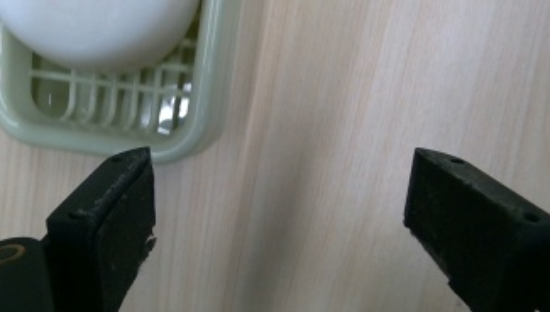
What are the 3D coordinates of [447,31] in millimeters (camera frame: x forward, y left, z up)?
(155, -71, 51)

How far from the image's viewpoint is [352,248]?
169 millimetres

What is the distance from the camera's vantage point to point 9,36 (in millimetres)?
129

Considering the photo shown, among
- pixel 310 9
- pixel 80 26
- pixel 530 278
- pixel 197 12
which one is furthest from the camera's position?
pixel 310 9

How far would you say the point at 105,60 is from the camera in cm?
10.8

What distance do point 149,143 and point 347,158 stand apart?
0.274 feet

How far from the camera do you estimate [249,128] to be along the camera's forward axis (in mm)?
161

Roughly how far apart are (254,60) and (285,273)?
9.7 cm

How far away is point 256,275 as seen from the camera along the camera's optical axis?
0.562ft

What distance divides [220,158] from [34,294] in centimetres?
11.2

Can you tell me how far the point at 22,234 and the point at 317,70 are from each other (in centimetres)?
15.9

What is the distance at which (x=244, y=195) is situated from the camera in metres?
0.17

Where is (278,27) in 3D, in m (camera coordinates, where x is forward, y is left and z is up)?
(0.154, -0.001, 0.054)

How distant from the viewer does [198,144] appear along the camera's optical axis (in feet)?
0.43

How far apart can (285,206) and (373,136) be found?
0.05 metres

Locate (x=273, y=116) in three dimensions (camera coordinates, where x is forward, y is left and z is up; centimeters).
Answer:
(16.0, 0.1, 1.7)

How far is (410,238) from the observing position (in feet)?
0.55

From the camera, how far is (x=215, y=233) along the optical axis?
168 millimetres

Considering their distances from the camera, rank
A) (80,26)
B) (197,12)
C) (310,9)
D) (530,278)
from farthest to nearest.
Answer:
(310,9)
(197,12)
(80,26)
(530,278)

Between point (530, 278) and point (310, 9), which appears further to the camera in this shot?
point (310, 9)

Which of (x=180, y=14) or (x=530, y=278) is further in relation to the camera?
(x=180, y=14)

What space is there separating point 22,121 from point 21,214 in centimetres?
6.4

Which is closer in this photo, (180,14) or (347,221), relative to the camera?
(180,14)
